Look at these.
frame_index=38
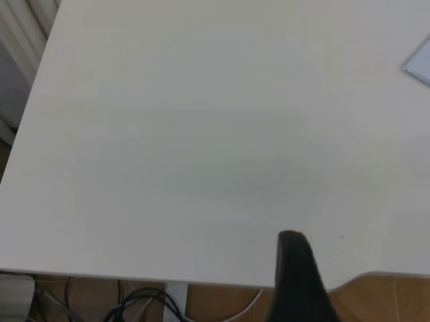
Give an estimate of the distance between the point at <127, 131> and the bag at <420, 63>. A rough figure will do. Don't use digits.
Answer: four hundred three millimetres
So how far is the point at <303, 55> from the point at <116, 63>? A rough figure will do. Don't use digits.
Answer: two hundred sixty-five millimetres
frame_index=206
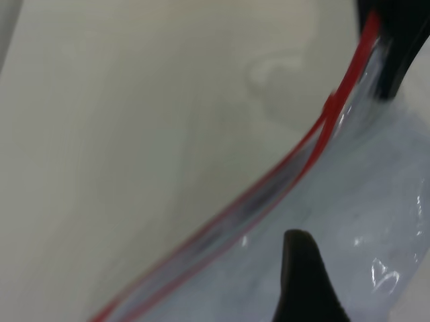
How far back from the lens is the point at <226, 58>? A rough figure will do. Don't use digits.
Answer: four hundred twenty-five millimetres
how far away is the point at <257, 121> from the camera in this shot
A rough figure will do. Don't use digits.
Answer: four hundred six millimetres
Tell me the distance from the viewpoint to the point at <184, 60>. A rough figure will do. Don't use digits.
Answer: four hundred thirty millimetres
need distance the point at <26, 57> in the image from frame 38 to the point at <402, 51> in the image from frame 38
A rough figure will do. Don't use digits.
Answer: six hundred six millimetres
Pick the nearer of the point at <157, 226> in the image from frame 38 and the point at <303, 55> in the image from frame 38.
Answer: the point at <157, 226> in the image from frame 38
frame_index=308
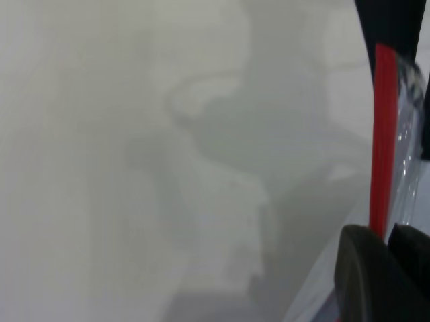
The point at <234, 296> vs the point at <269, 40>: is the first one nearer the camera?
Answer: yes
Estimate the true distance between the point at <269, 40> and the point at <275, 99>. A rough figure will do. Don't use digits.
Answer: forty-nine millimetres
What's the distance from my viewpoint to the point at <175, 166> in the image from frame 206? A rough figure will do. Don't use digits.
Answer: four hundred seven millimetres
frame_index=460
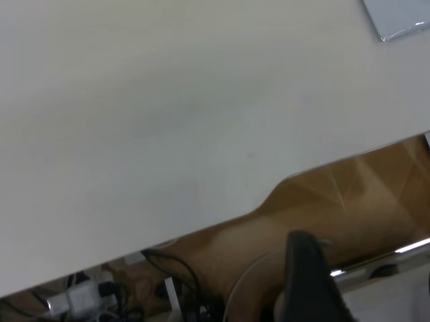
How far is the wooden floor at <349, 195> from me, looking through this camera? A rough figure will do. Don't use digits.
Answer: one thousand three hundred twenty millimetres
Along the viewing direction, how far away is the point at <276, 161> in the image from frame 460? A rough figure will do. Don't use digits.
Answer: four hundred forty-three millimetres
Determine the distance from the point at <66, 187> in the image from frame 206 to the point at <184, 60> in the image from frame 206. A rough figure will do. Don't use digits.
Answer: one hundred seventy-six millimetres
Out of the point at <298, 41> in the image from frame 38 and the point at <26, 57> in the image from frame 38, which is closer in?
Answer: the point at <298, 41> in the image from frame 38
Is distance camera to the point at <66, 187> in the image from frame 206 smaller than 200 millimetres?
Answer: no
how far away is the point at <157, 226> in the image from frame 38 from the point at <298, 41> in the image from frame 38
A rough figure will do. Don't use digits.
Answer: three hundred thirty-one millimetres
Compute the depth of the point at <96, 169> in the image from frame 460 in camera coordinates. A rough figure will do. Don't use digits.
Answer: four hundred thirty-five millimetres
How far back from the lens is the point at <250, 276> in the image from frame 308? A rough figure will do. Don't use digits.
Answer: two hundred eighty millimetres
